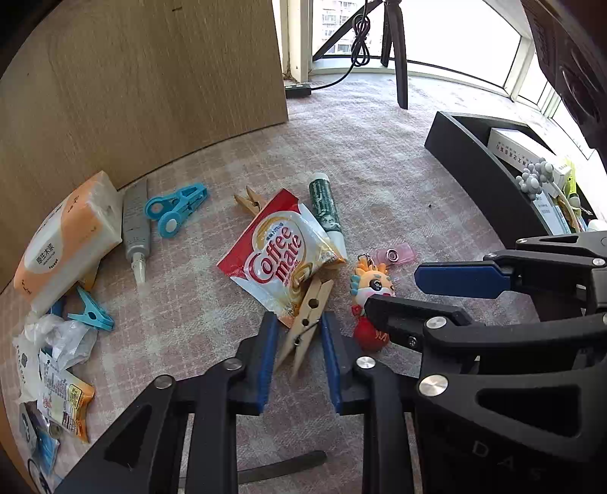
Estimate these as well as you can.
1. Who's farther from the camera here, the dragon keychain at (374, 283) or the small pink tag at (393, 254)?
The small pink tag
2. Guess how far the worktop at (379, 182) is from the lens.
0.176 m
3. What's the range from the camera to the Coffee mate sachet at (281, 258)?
0.128 m
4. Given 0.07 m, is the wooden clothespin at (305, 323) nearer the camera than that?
Nope
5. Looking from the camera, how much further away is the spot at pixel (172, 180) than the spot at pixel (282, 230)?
0.051 m
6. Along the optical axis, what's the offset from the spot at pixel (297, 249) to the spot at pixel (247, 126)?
0.075 m
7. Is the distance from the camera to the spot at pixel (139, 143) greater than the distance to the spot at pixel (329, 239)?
Yep
